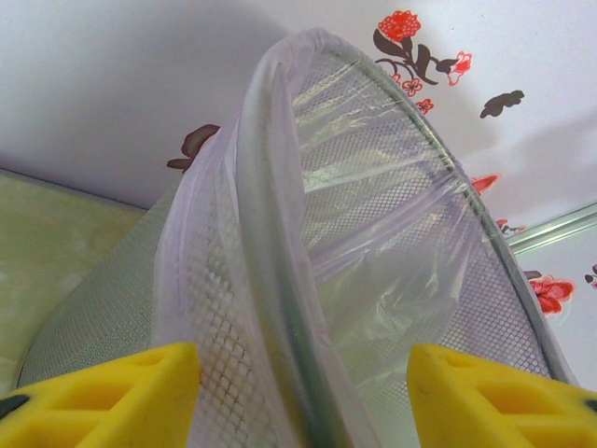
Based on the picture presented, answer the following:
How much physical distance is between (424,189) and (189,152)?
0.215 meters

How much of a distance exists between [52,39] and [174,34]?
77 mm

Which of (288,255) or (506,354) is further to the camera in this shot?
(506,354)

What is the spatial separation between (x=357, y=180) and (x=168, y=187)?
217 millimetres

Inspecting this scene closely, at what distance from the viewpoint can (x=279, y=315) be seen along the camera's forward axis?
0.272 ft

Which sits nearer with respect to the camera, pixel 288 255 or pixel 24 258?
pixel 288 255

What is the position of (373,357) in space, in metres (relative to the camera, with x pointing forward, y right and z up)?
(0.282, 0.058, -0.104)

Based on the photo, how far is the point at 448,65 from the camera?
0.315 metres

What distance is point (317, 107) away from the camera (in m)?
0.216

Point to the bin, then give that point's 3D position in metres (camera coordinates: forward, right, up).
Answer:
(280, 233), at (0.087, -0.004, -0.002)

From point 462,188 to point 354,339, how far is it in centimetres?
14.1

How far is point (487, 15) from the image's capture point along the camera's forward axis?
279mm

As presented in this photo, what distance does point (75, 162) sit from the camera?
329mm

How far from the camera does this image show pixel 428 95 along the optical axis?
0.342 meters

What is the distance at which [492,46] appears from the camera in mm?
305

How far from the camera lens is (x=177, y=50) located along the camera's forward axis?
0.846 feet

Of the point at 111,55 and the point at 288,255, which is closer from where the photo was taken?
the point at 288,255

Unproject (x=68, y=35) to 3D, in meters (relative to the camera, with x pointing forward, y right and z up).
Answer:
(0.234, -0.148, 0.122)
